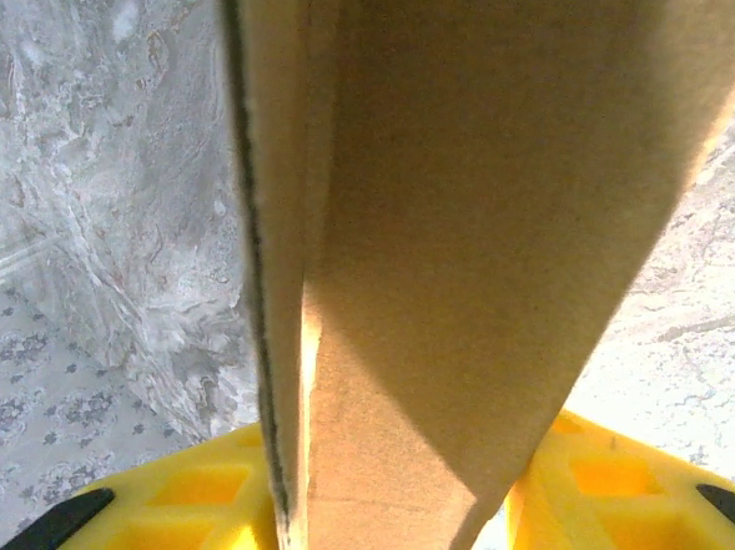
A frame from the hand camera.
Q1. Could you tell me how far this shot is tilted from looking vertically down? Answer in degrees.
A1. 47

